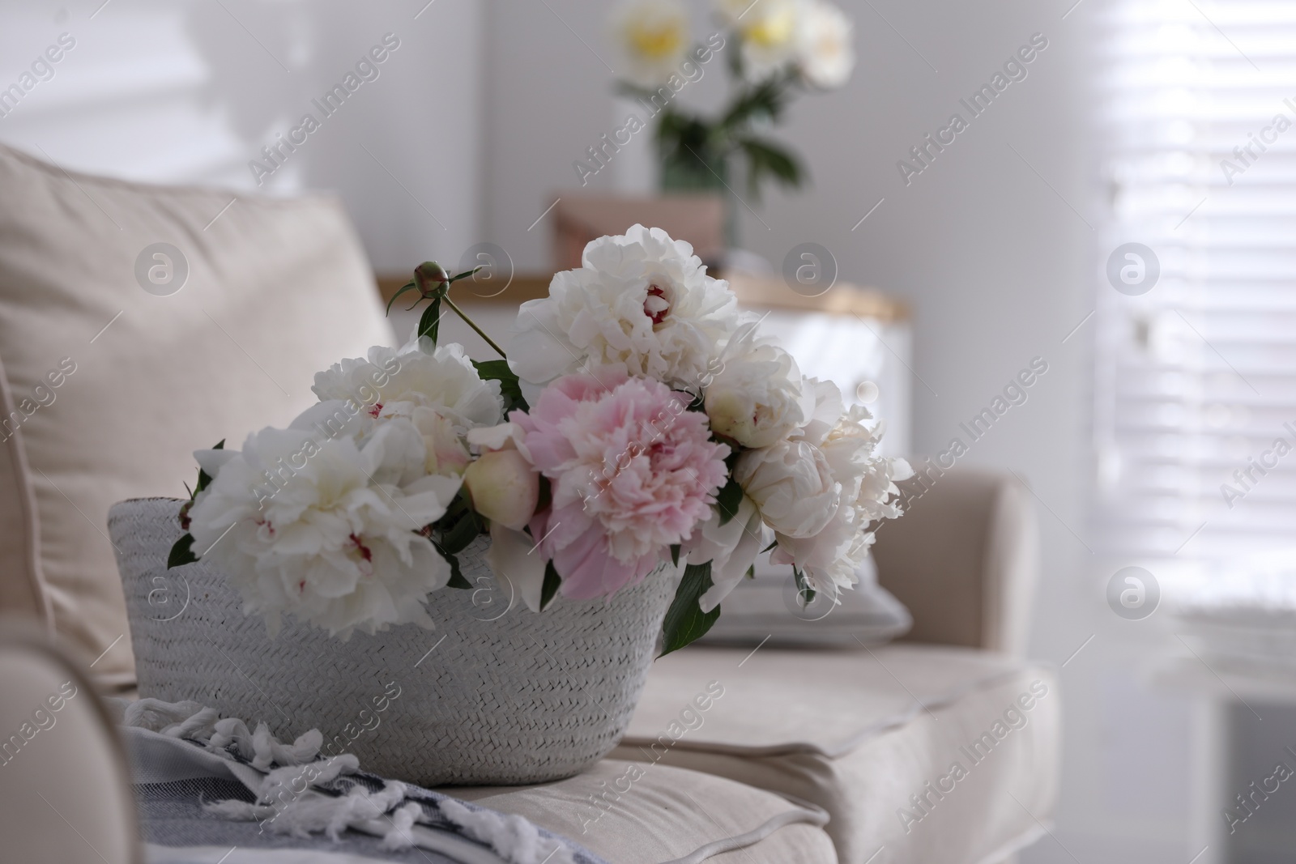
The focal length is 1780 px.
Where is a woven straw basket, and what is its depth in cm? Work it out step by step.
Position in the image: (395, 674)
Edge pixels: (131, 623), (637, 701)
Size in the image = √((637 - 131)² + (701 - 623)²) = 512 px
True size ≈ 34.7 cm
Distance = focal length · true size / size in the image = 1780 · 34.7 / 512 = 120.6 cm
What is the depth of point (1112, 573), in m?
2.903
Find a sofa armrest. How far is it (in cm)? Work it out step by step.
Position in the image: (963, 559)
Edge pixels: (946, 470), (978, 647)
Size in the image = √((978 - 946)² + (647 - 470)²) = 180 px
True size ≈ 21.4 cm
Distance = focal length · true size / size in the image = 1780 · 21.4 / 180 = 211.6 cm
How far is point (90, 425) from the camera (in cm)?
147.8
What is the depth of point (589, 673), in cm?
124.5
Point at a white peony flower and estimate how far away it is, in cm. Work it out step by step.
Position in the image: (327, 526)
Edge pixels: (192, 508), (431, 542)
Size in the image = √((431 - 192)² + (542 - 508)²) = 241 px
True size ≈ 14.4 cm
Distance = focal length · true size / size in the image = 1780 · 14.4 / 241 = 106.4 cm
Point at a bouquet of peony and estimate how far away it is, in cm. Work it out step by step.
Position in the image: (554, 459)
Edge pixels: (181, 516), (880, 423)
Size in the image = √((880 - 181)² + (516 - 423)²) = 705 px
True size ≈ 44.5 cm
Distance = focal length · true size / size in the image = 1780 · 44.5 / 705 = 112.4 cm
